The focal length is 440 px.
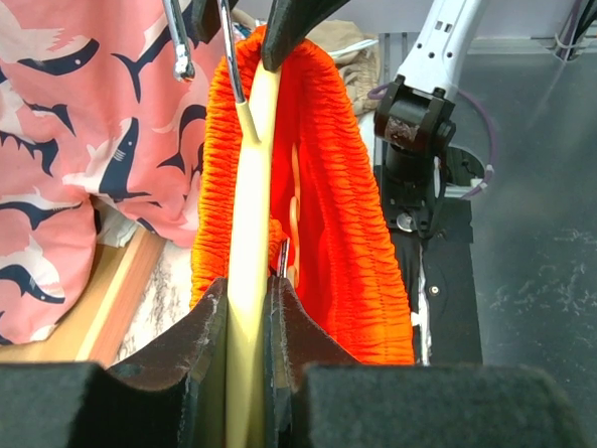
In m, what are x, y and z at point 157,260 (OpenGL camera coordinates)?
(-0.188, -0.048, -0.568)

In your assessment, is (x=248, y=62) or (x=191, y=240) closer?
(x=248, y=62)

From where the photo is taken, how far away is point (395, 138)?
51.7 centimetres

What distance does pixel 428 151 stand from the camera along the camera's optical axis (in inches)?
20.22

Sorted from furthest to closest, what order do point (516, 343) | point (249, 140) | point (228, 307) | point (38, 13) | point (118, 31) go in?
point (516, 343) > point (118, 31) > point (38, 13) > point (249, 140) > point (228, 307)

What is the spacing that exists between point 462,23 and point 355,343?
1.251 feet

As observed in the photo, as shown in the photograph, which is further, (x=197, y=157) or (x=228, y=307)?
(x=197, y=157)

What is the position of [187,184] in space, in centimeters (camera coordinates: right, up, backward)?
(-13.3, 4.7, -51.6)

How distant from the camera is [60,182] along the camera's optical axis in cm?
45.4

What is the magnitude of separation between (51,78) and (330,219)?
0.299m

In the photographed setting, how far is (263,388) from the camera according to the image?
107 millimetres

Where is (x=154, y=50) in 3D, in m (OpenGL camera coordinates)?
(-0.131, 0.157, -0.390)

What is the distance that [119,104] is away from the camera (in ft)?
1.388

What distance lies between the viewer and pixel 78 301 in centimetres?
53.7

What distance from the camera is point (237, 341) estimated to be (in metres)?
0.114

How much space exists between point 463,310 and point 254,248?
435 mm

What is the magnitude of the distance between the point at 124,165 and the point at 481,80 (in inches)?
22.47

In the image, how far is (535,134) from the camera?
2.114 ft

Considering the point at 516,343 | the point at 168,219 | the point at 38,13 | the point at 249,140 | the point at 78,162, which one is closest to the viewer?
the point at 249,140

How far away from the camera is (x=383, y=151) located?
0.642 m

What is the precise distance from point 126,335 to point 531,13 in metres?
0.785

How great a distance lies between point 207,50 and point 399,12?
464 mm
